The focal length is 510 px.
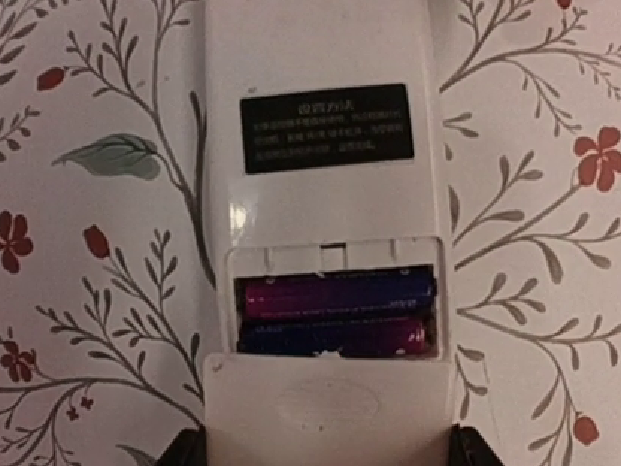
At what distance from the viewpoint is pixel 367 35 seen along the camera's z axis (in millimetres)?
107

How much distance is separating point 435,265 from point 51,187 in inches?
4.08

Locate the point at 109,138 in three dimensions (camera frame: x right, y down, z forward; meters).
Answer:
(-0.054, -0.025, 0.128)

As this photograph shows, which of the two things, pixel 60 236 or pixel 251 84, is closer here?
pixel 251 84

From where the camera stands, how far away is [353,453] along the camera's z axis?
93 millimetres

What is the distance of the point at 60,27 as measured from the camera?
0.128m

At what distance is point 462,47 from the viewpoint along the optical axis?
124mm

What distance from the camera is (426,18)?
10.7 cm

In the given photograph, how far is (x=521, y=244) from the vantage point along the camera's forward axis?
0.125 metres

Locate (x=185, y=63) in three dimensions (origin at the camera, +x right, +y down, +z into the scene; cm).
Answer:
(-3.3, -4.5, 12.7)

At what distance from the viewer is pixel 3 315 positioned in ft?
0.431

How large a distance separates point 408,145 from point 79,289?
0.094 metres

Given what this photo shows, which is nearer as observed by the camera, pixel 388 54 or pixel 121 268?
pixel 388 54

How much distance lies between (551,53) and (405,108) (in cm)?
5.3

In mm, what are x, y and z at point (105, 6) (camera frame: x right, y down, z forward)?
(-59, -64, 128)

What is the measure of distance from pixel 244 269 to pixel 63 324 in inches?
2.41

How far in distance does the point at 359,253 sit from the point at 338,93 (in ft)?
0.115

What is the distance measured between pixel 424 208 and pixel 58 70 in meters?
0.107

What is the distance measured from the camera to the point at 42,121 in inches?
5.09

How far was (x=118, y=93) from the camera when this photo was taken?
128mm
